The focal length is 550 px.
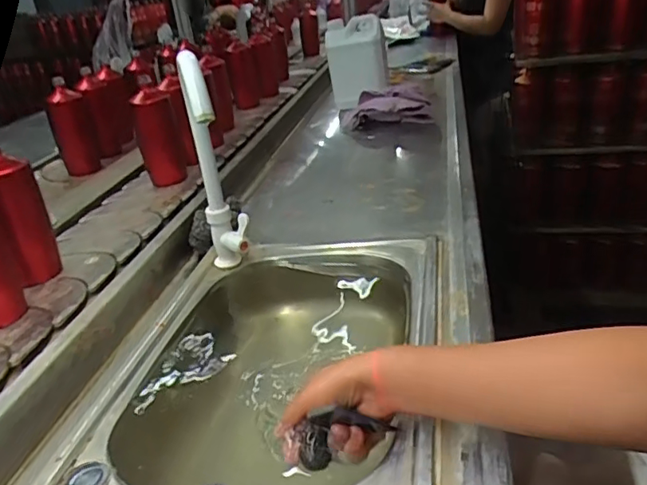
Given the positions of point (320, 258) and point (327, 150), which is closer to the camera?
point (320, 258)

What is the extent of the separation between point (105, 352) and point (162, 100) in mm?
603

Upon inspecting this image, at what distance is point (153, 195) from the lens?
1.115 metres

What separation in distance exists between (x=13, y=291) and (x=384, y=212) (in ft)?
1.837

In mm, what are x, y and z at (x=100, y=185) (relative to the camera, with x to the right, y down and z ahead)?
(-486, -125, 1208)

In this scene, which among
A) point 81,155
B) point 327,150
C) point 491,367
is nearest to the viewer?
point 491,367

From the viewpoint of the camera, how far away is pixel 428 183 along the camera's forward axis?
99.1 centimetres

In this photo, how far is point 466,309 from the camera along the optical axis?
0.629 m

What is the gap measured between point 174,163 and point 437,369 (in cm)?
86.6

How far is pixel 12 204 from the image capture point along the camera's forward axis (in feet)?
2.550

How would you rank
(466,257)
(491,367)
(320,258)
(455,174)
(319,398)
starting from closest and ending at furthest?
1. (491,367)
2. (319,398)
3. (466,257)
4. (320,258)
5. (455,174)

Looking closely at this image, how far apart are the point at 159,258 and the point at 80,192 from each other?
45.9cm

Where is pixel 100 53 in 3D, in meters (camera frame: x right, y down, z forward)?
(-0.959, -0.814, 2.373)

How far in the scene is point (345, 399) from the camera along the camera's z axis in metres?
0.476

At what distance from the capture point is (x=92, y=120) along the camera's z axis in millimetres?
1319

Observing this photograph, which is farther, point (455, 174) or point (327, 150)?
point (327, 150)

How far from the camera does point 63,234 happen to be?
995 millimetres

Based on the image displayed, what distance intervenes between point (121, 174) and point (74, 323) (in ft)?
2.067

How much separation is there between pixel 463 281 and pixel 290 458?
31.9 centimetres

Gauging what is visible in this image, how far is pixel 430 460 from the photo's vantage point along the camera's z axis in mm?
441

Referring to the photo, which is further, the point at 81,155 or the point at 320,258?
the point at 81,155

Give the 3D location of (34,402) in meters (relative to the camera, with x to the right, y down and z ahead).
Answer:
(-0.311, 0.172, 0.594)

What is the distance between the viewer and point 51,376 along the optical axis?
61.5 cm
